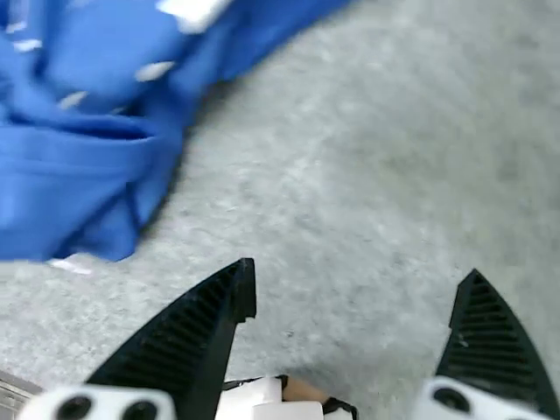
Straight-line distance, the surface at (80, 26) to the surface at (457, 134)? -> Estimated: 6 in.
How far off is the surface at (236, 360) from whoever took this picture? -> That's 9 in.
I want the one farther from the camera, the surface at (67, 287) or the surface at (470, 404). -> The surface at (67, 287) is the more distant one.
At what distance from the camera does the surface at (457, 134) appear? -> Roughly 7 in from the viewpoint.
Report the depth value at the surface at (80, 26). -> Close to 5 in.
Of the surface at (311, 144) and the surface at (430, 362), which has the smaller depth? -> That would be the surface at (311, 144).
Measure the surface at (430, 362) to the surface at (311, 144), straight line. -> It comes to 6 in.
